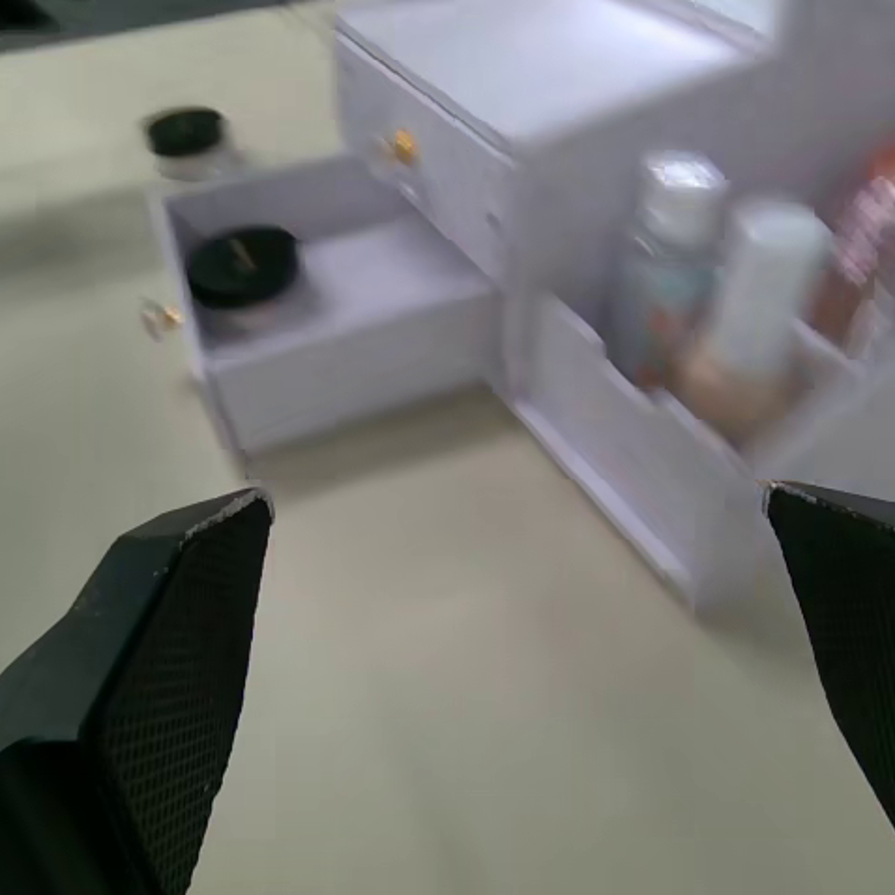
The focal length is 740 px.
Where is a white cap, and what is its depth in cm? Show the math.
Position in the image: (777, 251)
Edges: (747, 375), (788, 202)
Apparent size = √((788 - 747)² + (375 - 202)²) = 178 px
Real size ≈ 5.0 cm
Distance from the camera = focal length · real size / apparent size = 740 · 5.0 / 178 = 20.8 cm
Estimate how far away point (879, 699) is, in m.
0.077
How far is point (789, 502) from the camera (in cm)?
9.8
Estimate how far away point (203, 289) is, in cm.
32.1
